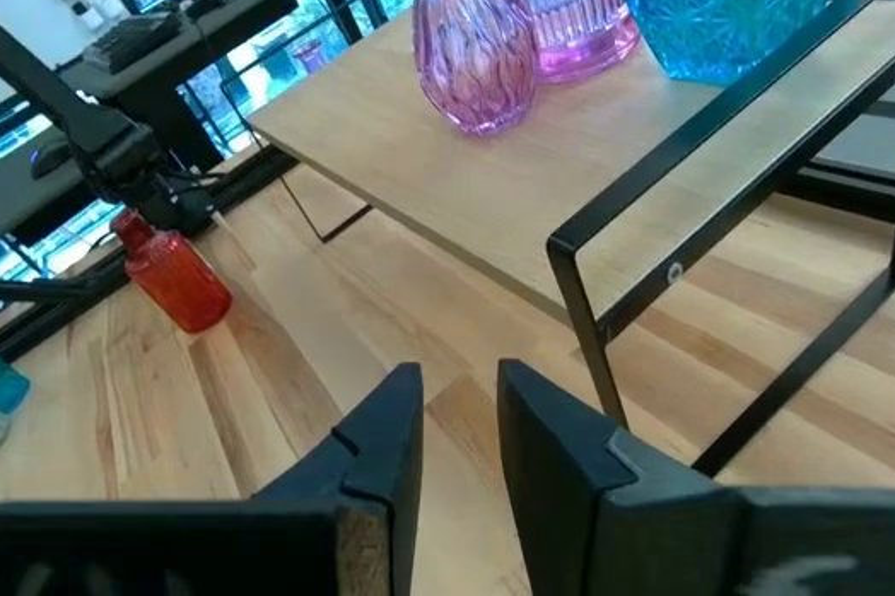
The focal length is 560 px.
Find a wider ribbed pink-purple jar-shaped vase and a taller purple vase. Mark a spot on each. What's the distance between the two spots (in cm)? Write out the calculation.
Wider ribbed pink-purple jar-shaped vase: at (584, 23), depth ≈ 27.0 cm
Taller purple vase: at (473, 29), depth ≈ 24.7 cm
Offset across the image ≈ 5.9 cm
Depth offset = 27.0 - 24.7 = 2.3 cm
Total distance = √(offset across the image² + depth offset²) = √(5.9² + 2.3²) = 6.3 cm
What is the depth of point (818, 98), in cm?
20.2
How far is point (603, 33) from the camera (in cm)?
27.3
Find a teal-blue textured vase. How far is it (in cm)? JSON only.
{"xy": [713, 23], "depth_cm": 21.2}
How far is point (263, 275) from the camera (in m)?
0.57
